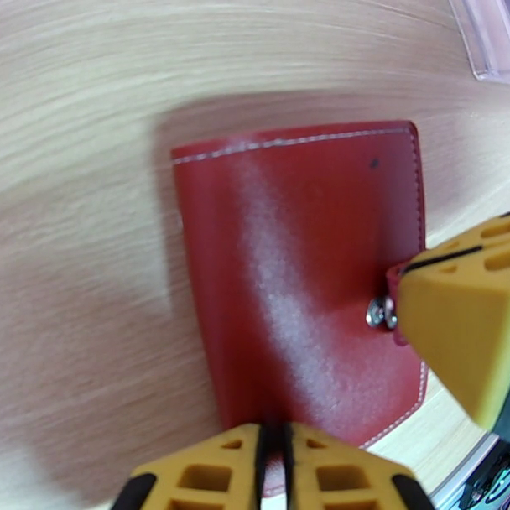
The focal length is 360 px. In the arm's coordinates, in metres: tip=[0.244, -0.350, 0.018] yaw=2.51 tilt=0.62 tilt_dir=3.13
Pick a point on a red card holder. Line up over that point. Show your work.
Red card holder: pixel (300, 216)
Going straight down, the gripper lands at: (255, 415)
Gap right in the picture ≈ 0.005 m
Gap up in the picture ≈ 0.059 m
Picture right, in the arm's axes = (cos(yaw), sin(yaw)) = (cos(2.51), sin(2.51)) = (-0.807, 0.590)
Picture up, in the arm's axes = (-sin(yaw), cos(yaw)) = (-0.590, -0.807)
Move = gap right × picture right + gap up × picture up = 0.005 × (-0.807, 0.590) + 0.059 × (-0.590, -0.807) = (-0.039, -0.045) m
Goal = tip + move = (0.244, -0.350) + (-0.039, -0.045) = (0.205, -0.395) m
Length of the move = √((-0.039)² + (-0.045)²) = 0.060 m
Lined up to begin with (within 0.02 m)? 0.060 ≥ 0.02, so no
